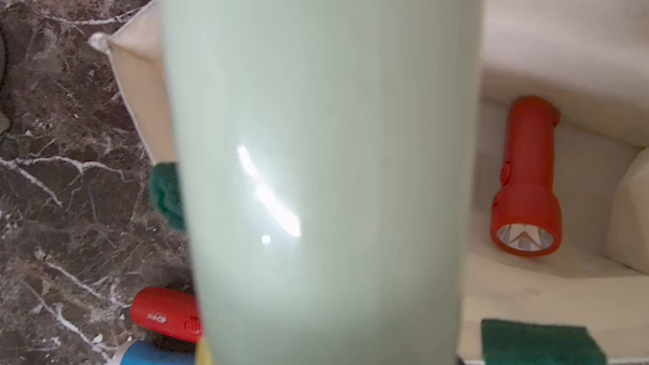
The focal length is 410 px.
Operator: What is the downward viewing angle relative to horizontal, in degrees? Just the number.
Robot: 74
